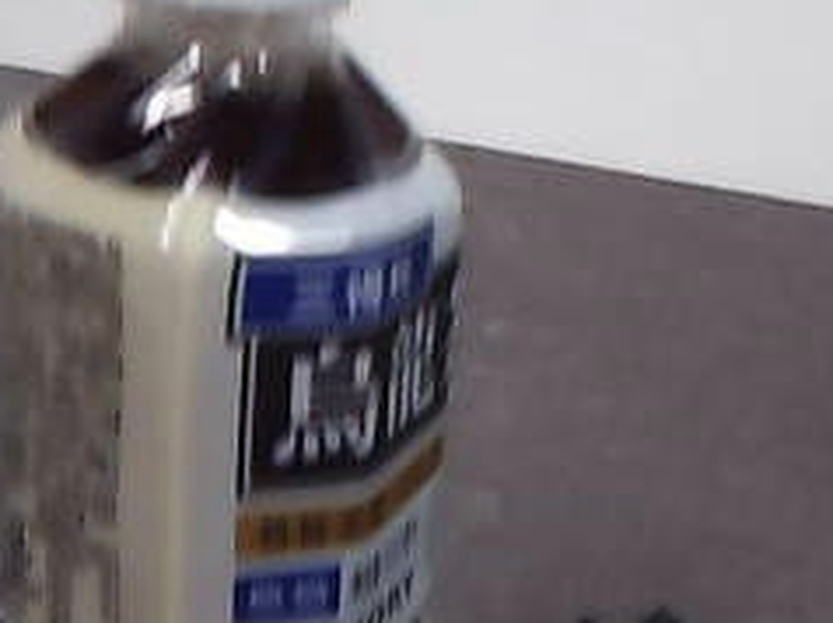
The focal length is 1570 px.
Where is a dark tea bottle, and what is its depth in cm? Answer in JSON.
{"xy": [225, 218], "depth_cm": 18.7}
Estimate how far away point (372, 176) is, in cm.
19.8
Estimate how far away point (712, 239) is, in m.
0.665
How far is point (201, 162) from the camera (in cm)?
18.9
